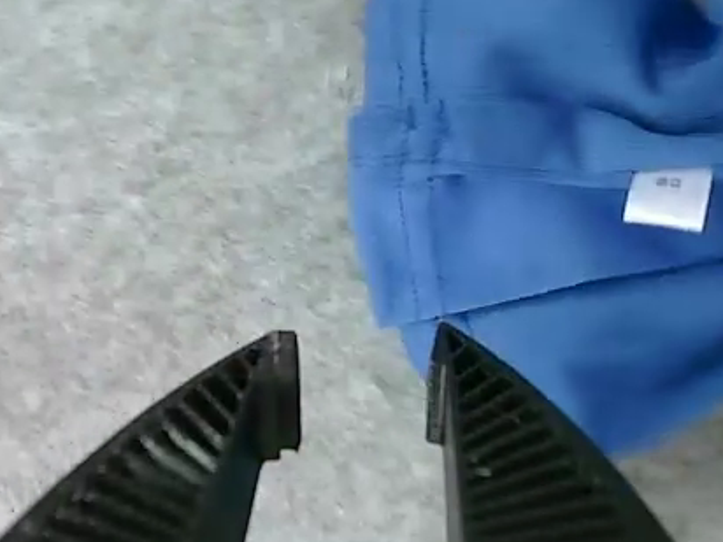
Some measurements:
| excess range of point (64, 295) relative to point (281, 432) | 8.4 centimeters |
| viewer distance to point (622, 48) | 16.7 centimeters |
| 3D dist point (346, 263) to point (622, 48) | 8.2 centimeters |
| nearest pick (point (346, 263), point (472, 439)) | point (472, 439) |
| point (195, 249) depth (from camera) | 20.4 centimeters |
